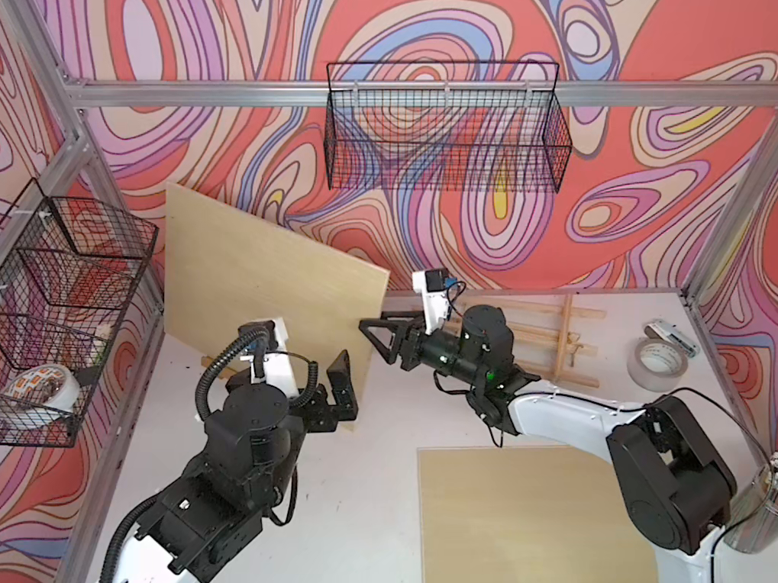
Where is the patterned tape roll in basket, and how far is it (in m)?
(56, 387), 0.727 m
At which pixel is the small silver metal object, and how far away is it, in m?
(661, 330), 1.128 m
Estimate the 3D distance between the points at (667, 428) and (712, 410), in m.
0.046
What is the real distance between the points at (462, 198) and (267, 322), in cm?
64.2
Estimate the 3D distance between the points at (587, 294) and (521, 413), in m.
0.650
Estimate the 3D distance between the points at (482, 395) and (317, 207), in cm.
56.4
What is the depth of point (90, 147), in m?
0.956
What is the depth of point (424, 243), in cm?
117.4
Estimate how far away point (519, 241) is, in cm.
117.4
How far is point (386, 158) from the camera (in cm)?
103.0
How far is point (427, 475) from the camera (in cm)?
94.2
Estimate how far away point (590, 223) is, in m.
1.141
